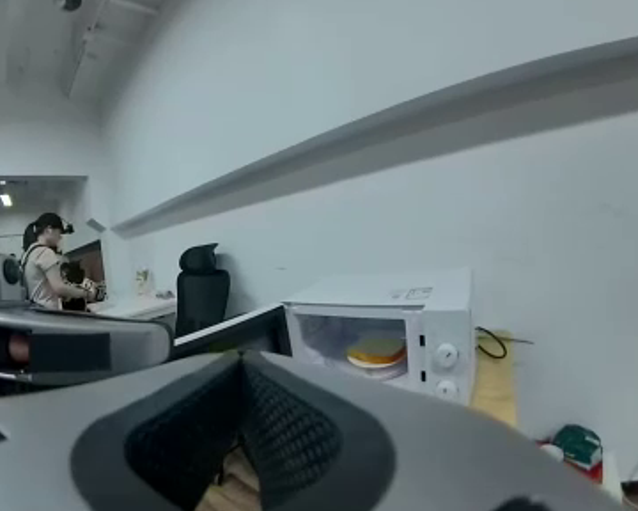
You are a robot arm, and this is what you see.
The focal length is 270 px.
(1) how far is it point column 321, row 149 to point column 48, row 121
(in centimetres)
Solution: 334 centimetres
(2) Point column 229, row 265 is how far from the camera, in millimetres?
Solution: 1560 millimetres
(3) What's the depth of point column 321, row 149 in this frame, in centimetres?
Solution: 112 centimetres
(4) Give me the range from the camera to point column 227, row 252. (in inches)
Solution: 61 inches
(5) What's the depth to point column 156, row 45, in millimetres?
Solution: 1455 millimetres
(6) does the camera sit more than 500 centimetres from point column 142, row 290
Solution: no
